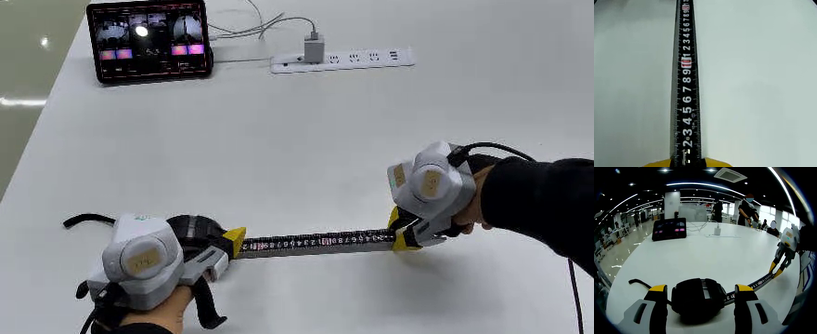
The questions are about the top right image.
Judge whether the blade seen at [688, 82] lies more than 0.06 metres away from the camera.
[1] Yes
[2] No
[1] Yes
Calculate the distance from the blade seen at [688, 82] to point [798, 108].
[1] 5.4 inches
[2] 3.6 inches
[1] 5.4 inches
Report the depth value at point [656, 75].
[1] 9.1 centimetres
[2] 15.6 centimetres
[2] 15.6 centimetres
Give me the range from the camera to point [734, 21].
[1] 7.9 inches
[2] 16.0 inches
[1] 7.9 inches
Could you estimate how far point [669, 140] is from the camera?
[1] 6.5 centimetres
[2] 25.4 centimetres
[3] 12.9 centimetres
[3] 12.9 centimetres
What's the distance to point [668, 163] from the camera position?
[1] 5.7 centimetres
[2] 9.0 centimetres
[2] 9.0 centimetres
